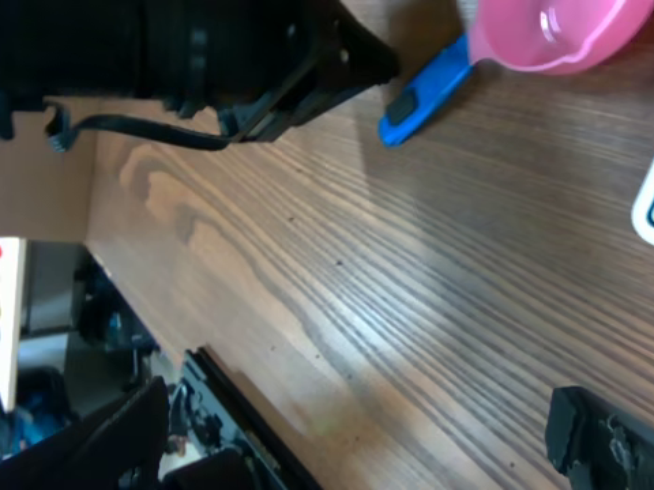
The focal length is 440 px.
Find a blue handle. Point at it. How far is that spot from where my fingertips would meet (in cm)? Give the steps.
Where the fingertips would meet: at (363, 406), depth ~ 9.5 cm
Blue handle: at (446, 72), depth ~ 23.9 cm
Forward = object depth - fingertip depth = 23.9 - 9.5 = 14.4 cm
Right of the fingertips ~ 4.4 cm
Down from the fingertips ~ -12.8 cm
Total distance = sqrt(forward**2 + right**2 + down**2) = sqrt(14.4**2 + 4.4**2 + (-12.8)**2) = 19.8 cm
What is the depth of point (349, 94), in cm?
24.4
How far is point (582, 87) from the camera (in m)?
0.20
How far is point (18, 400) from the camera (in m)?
1.88
